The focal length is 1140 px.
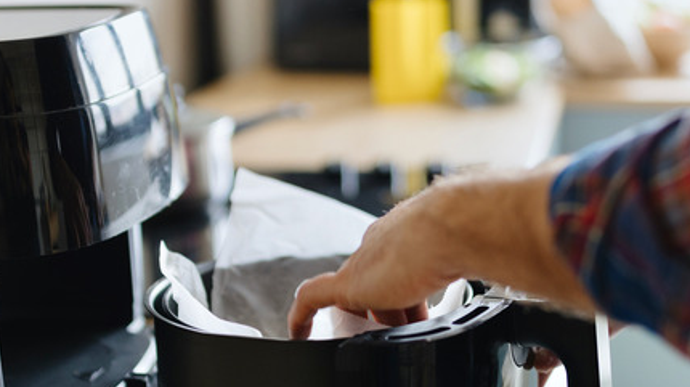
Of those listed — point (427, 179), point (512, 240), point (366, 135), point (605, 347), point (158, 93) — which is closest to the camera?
point (512, 240)

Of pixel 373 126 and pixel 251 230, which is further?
pixel 373 126

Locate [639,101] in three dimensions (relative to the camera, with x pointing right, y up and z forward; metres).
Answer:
(0.54, 0.17, 2.10)

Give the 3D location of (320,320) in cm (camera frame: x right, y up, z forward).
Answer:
(-2, -9, 81)

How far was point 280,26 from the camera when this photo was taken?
2.40m

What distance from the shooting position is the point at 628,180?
534 millimetres

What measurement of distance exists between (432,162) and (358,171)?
16 centimetres

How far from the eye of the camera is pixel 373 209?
1.21 metres

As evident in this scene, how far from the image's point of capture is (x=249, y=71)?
2.46 m

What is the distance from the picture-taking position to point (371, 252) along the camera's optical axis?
702mm

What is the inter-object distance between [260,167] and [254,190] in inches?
29.1

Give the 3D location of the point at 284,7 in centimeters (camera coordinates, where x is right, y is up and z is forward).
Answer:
(-12, 39, 238)

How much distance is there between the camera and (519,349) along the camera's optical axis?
772mm

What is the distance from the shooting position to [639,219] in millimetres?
527

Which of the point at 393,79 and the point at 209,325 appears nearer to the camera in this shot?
the point at 209,325

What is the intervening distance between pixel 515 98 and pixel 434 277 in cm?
144

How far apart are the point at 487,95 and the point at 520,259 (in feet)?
4.84

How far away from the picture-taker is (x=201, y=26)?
2289 millimetres

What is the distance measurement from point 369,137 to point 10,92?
1.12 metres

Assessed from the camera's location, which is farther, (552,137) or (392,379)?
(552,137)

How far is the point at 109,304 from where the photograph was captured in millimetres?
960

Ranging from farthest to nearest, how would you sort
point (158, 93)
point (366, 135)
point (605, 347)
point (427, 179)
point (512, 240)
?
point (366, 135), point (427, 179), point (158, 93), point (605, 347), point (512, 240)

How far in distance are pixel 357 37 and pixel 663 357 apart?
88 cm
